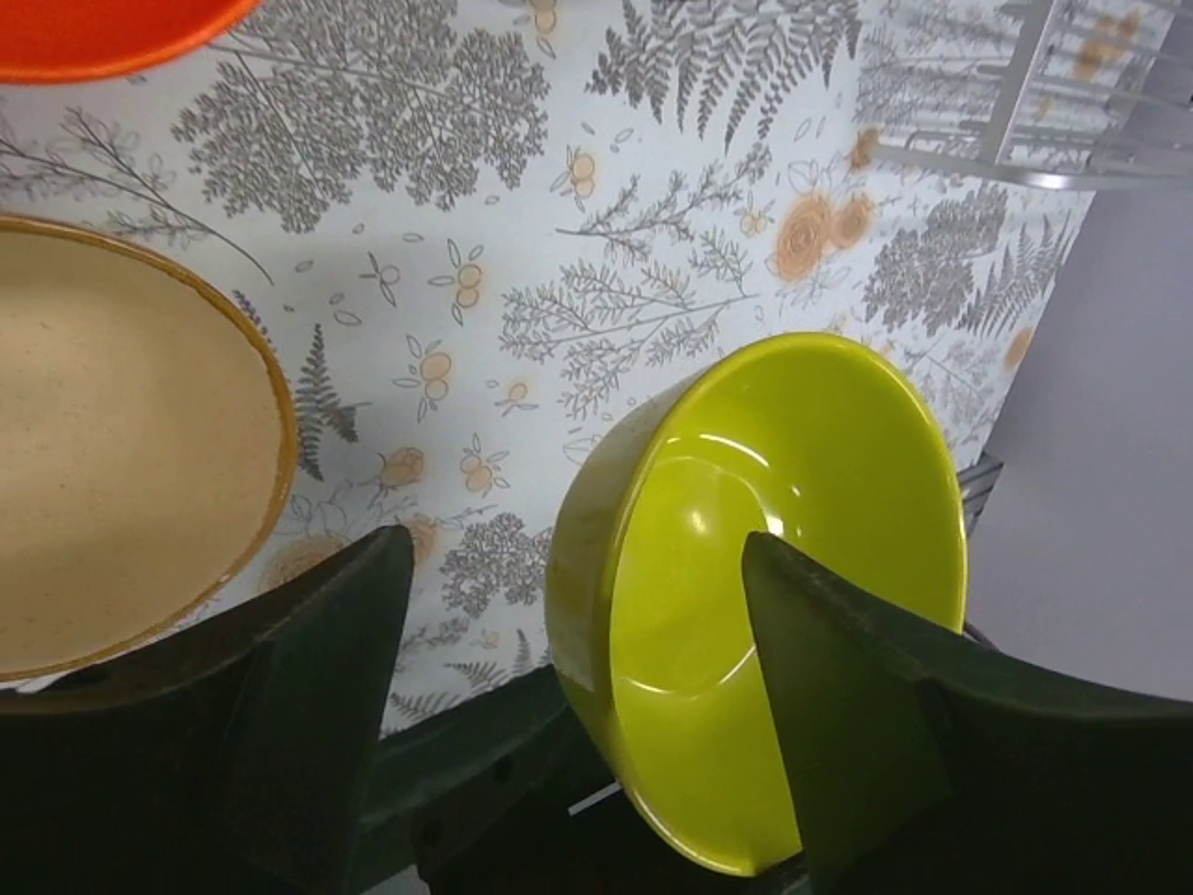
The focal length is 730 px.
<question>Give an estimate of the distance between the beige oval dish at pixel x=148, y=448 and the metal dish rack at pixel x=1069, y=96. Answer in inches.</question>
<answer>roughly 22.5 inches</answer>
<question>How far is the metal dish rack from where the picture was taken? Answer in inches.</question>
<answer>roughly 18.8 inches</answer>
